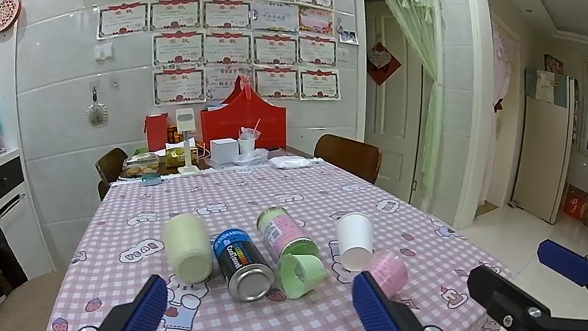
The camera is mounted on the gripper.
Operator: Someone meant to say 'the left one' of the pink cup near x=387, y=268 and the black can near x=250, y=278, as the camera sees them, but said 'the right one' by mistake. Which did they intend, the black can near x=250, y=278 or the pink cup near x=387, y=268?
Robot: The black can
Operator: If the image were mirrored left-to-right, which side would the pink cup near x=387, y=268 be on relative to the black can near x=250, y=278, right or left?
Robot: Left
